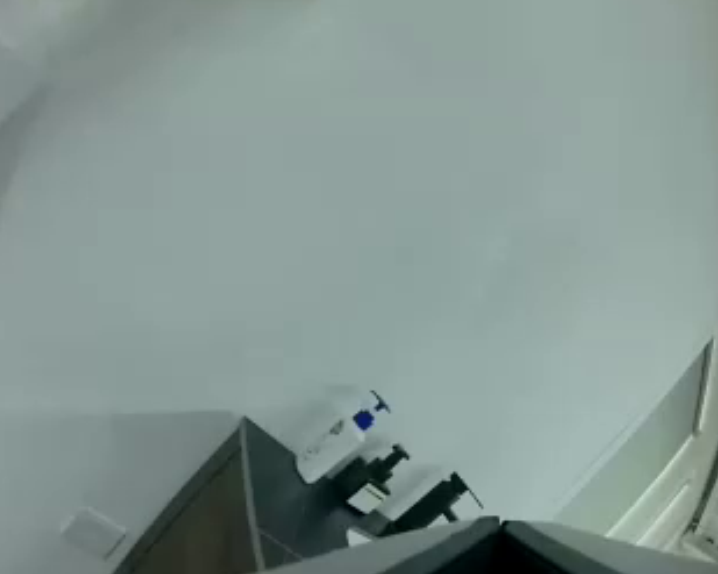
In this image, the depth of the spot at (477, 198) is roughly 0.55 m.
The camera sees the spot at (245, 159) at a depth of 0.46 m.
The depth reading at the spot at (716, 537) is 1.72 m.
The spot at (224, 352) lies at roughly 0.50 m from the camera.
